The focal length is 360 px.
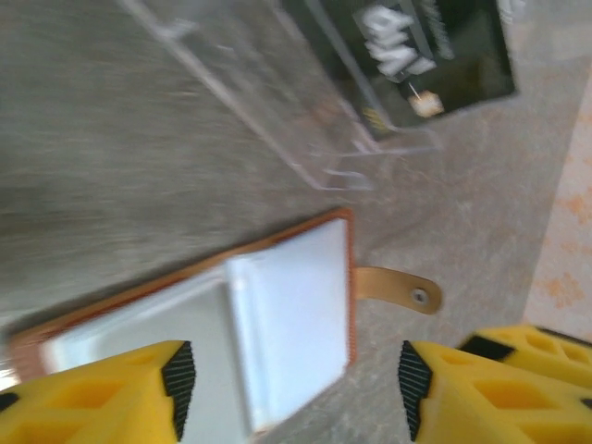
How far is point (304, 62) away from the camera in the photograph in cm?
16.1

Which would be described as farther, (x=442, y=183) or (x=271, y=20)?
(x=442, y=183)

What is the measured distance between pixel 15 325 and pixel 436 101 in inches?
6.47

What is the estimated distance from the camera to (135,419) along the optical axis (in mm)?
62

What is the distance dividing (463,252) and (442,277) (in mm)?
41

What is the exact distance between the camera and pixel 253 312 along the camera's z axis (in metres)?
0.159

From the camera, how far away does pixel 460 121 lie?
0.280 m

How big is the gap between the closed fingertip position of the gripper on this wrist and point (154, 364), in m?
0.035

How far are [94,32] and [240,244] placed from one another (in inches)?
3.61

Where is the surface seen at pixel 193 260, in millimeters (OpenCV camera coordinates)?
(-39, 15, 144)

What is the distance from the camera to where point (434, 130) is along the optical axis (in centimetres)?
25.5

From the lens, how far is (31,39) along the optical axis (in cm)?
9.6

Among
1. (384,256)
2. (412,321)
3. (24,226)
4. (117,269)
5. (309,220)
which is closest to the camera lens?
(24,226)

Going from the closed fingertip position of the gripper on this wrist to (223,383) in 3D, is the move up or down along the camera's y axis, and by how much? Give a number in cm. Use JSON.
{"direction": "down", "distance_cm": 3.4}

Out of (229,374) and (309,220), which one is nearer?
(229,374)

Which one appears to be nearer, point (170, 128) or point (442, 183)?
point (170, 128)

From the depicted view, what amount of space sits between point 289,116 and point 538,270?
61.5cm

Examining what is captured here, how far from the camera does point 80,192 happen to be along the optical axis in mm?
112

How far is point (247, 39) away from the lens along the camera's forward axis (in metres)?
0.139

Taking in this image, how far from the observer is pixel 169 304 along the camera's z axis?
130 mm

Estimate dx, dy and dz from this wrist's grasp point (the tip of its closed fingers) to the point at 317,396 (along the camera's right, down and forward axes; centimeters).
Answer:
(1.5, 7.3, 13.2)

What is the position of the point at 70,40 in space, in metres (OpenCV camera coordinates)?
(-0.062, -0.052, 0.102)

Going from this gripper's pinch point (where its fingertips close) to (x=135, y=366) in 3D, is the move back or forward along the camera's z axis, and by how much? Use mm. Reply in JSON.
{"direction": "back", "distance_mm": 19}

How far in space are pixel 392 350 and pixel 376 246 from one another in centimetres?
10.0

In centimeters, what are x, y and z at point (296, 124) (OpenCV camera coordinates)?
(0.2, -4.5, 16.5)

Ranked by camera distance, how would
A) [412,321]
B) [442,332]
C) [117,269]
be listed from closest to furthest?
1. [117,269]
2. [412,321]
3. [442,332]

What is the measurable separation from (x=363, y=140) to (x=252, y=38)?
0.088m
